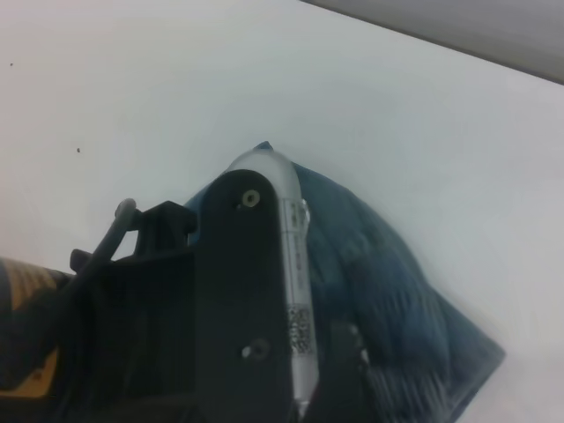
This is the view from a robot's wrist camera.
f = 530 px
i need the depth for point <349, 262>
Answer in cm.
40.1 cm
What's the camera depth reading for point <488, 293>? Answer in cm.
39.7 cm
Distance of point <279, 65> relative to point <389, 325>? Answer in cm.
25.9 cm
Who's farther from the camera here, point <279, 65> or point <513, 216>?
point <279, 65>
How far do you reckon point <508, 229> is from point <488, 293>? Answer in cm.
5.2 cm
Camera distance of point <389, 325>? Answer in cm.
38.0 cm
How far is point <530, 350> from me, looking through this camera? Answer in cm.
38.0 cm
